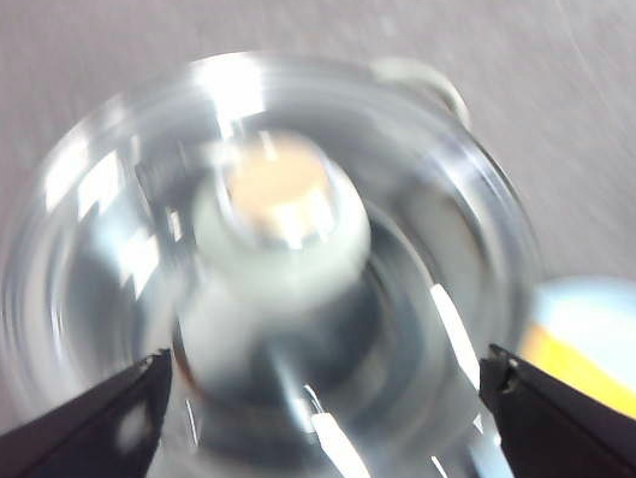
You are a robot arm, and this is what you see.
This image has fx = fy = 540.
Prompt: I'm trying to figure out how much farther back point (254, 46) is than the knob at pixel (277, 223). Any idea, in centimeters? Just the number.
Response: 29.9

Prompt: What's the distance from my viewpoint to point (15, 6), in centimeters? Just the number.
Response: 51.7

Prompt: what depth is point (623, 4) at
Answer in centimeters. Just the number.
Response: 52.7

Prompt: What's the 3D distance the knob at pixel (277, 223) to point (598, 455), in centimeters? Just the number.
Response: 12.9

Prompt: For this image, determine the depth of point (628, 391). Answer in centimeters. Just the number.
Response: 34.7

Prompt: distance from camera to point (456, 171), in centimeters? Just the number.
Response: 28.4

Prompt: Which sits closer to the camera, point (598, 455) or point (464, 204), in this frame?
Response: point (598, 455)

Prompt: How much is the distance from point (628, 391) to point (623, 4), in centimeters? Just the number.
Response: 38.3

